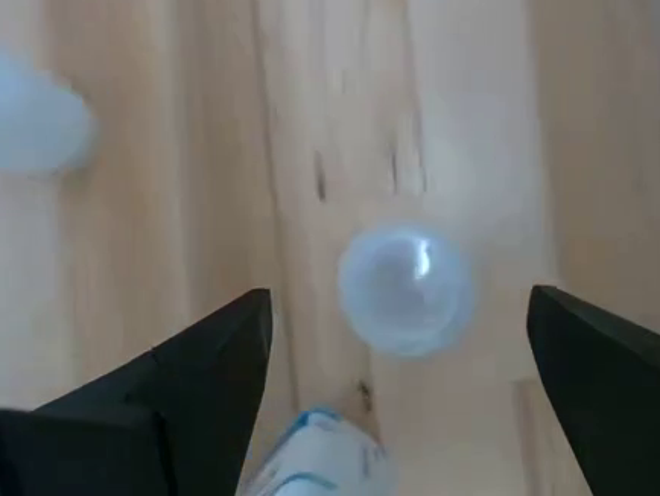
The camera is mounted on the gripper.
Sideways move to line up with the small pale-blue bottle, please.
Right by 0.9 cm.
camera to the small pale-blue bottle distance pls
17.3 cm.
